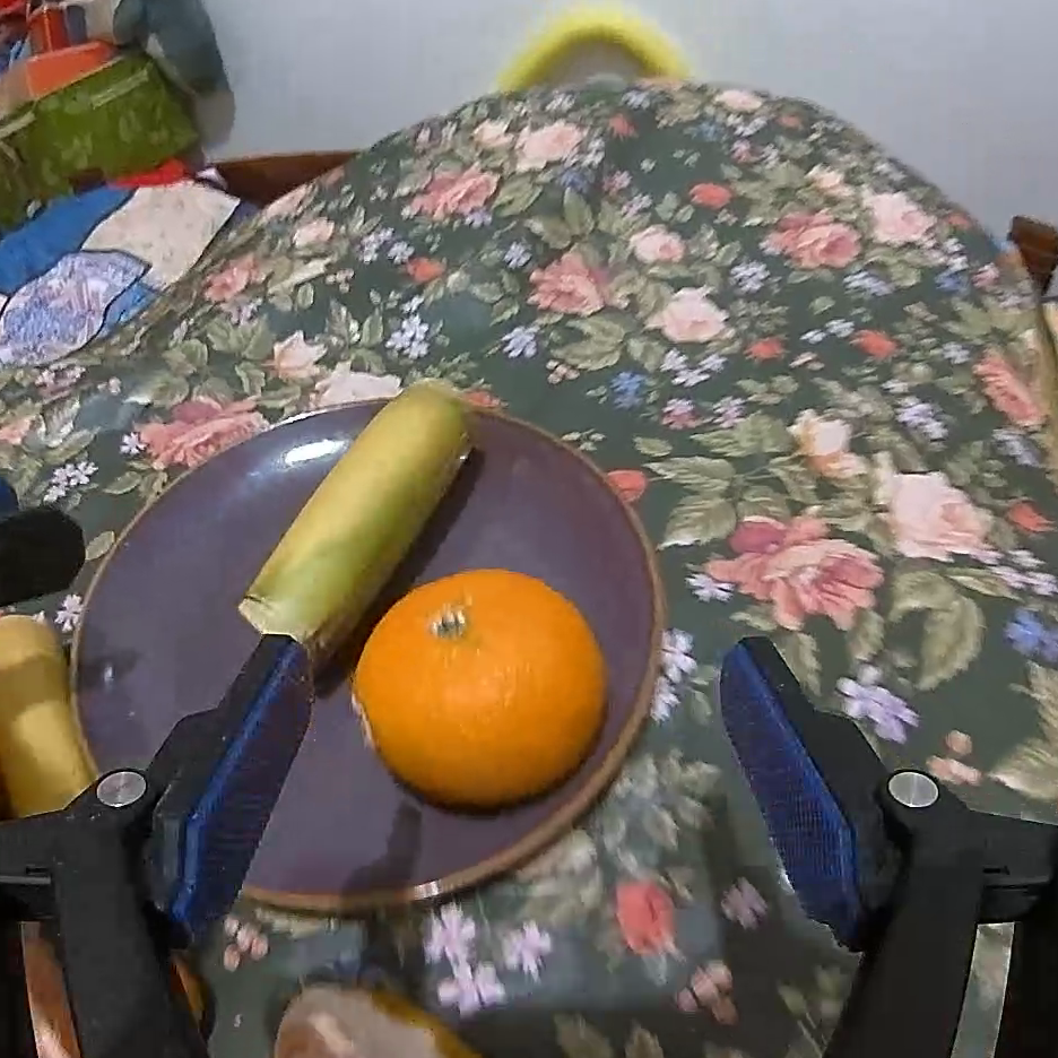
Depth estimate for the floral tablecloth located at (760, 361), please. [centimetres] About 32.8 centimetres.
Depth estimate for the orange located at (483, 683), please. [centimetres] About 15.3 centimetres.
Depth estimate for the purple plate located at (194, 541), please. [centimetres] About 24.4 centimetres.
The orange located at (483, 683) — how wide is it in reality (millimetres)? About 59 millimetres.
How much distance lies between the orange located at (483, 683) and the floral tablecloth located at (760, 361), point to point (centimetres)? About 24.0 centimetres.
